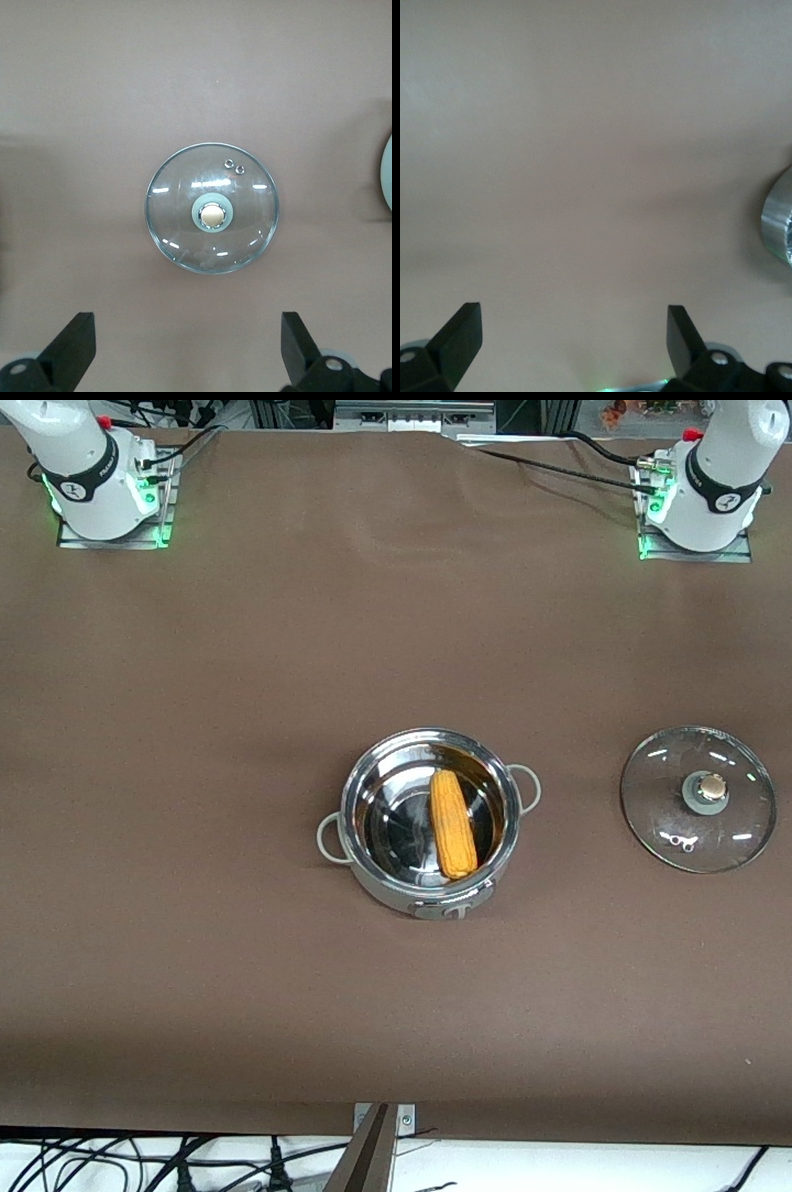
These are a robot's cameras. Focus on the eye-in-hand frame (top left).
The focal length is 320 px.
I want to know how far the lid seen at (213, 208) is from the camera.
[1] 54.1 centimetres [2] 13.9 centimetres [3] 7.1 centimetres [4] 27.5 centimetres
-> 1
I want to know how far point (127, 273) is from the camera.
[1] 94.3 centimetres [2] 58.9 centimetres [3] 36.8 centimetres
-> 2
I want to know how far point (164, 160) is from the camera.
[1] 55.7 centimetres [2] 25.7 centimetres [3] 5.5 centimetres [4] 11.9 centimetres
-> 1
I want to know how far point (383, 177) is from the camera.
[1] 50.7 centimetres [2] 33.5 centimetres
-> 1
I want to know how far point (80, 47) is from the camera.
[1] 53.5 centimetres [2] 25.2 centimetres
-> 1
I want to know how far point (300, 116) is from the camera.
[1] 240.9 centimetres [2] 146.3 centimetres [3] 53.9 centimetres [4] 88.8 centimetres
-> 3
